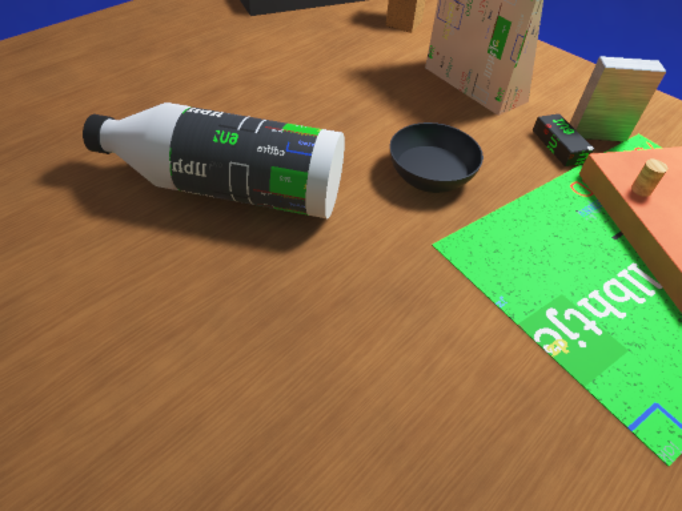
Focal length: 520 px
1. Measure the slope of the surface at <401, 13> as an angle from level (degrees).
90°
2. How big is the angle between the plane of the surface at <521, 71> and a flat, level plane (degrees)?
90°
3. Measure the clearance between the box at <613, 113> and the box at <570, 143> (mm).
8 mm
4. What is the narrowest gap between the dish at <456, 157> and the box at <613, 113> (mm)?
117 mm
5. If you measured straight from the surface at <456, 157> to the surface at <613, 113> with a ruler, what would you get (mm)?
156 mm
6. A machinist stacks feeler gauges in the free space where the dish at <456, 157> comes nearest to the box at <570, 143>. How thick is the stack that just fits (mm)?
84 mm
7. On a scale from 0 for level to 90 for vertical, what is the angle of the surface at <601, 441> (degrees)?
0°
